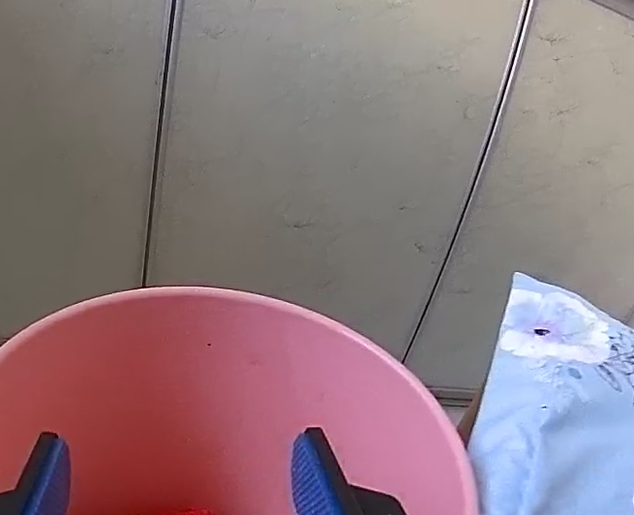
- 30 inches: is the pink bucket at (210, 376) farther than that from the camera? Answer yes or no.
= no
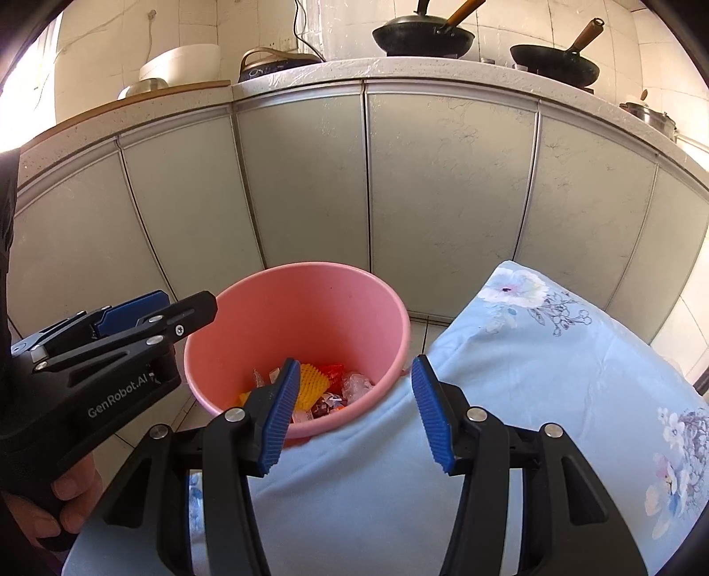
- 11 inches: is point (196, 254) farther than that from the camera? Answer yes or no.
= yes
